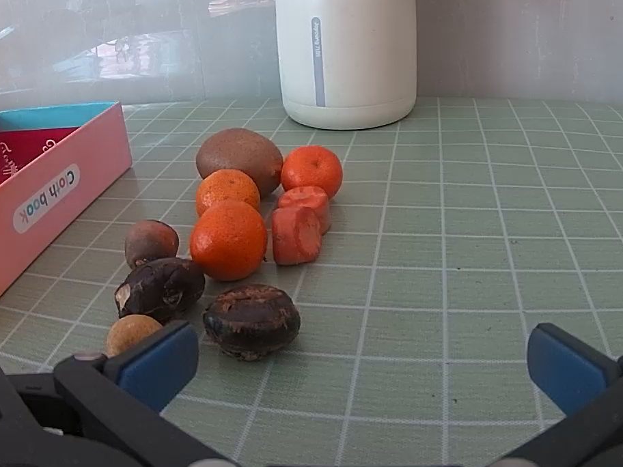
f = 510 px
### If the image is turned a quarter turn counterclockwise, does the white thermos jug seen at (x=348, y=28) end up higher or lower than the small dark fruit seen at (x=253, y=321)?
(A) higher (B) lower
A

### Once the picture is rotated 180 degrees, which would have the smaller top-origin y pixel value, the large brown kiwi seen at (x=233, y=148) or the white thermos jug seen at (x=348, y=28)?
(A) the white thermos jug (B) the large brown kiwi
B

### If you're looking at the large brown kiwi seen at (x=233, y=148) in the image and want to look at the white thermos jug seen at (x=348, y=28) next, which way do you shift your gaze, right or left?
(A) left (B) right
B

